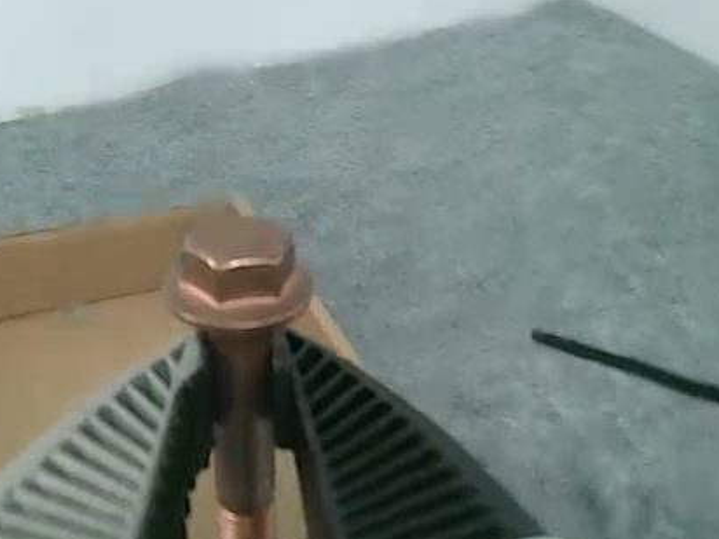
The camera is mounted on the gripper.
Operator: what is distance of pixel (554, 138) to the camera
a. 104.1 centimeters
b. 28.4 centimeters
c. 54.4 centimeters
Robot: c.
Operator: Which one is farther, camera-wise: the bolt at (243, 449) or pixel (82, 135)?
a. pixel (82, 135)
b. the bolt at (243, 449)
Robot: a.
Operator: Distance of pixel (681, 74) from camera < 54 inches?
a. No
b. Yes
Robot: b.
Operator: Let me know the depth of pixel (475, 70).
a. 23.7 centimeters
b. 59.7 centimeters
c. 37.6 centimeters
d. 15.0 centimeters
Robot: b.
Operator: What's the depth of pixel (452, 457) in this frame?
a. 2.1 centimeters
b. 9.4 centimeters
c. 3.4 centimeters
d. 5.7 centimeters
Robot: b.
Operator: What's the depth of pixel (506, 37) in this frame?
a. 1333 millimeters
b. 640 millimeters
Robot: b.
